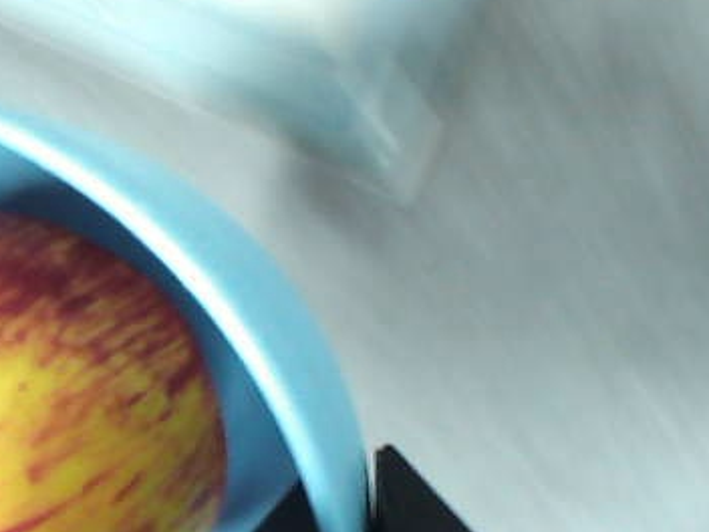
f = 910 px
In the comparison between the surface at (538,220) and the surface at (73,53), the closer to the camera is the surface at (538,220).
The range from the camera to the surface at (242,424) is 13 cm.
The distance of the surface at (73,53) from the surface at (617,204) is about 15 cm.
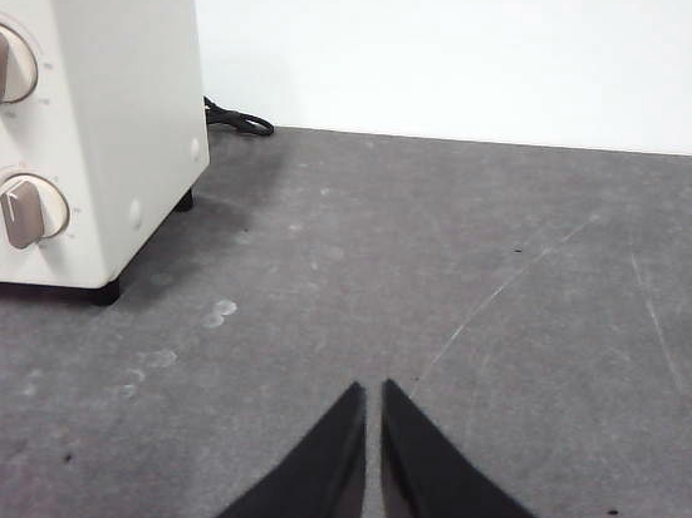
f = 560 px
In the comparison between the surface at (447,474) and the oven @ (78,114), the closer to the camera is the surface at (447,474).
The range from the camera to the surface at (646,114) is 68 cm.
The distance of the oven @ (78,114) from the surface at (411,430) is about 26 cm.
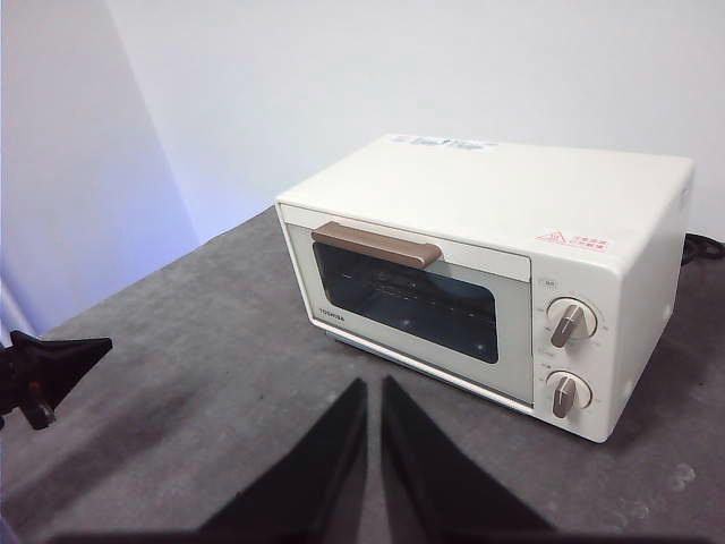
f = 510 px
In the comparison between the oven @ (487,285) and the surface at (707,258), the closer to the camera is the oven @ (487,285).
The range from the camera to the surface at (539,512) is 42 cm.
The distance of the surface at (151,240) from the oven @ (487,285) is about 123 cm.
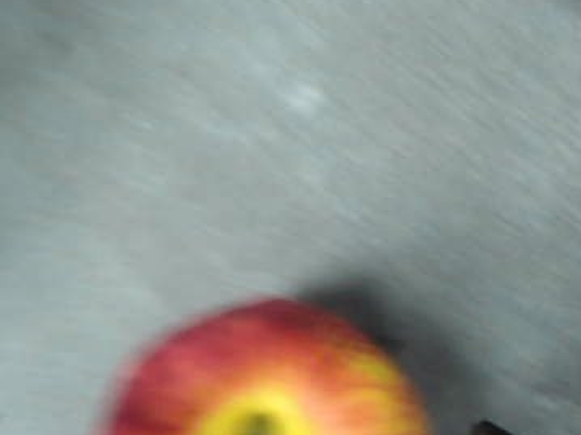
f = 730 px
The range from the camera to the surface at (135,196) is 22 cm.
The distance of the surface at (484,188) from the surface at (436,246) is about 2 cm.
